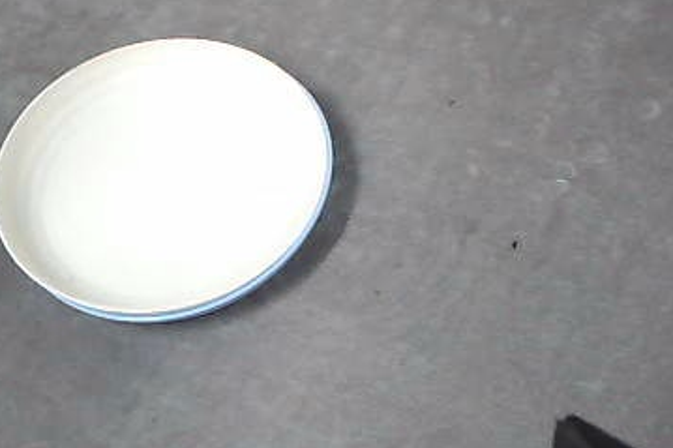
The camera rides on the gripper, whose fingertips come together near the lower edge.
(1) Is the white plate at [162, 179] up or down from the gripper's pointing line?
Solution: Down
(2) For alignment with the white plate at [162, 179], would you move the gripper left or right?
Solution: Left
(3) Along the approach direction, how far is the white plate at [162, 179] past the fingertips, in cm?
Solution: ~40.2 cm
